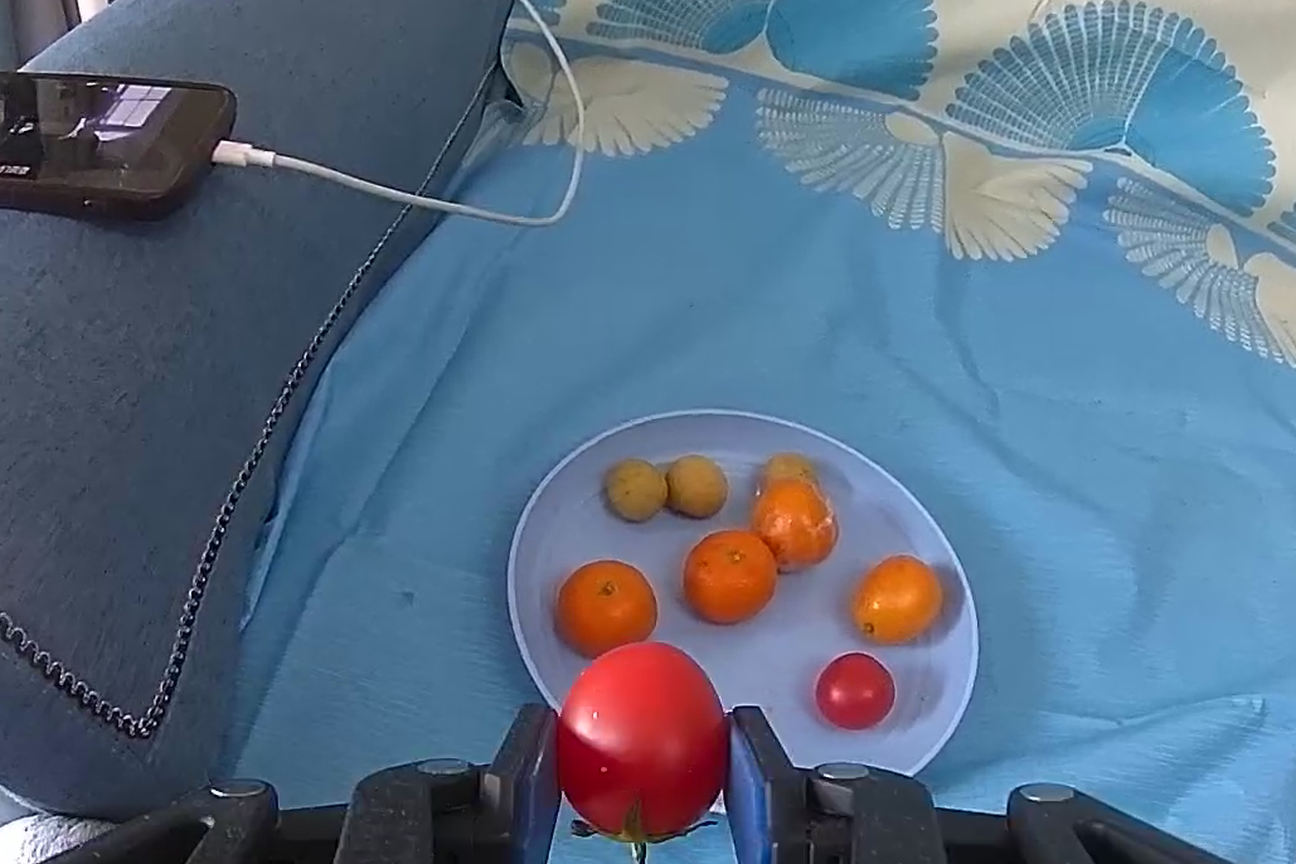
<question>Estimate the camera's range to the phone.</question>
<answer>270 mm</answer>
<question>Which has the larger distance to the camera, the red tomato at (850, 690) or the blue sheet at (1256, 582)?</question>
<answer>The blue sheet</answer>
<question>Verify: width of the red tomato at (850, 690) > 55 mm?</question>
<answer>Nope</answer>
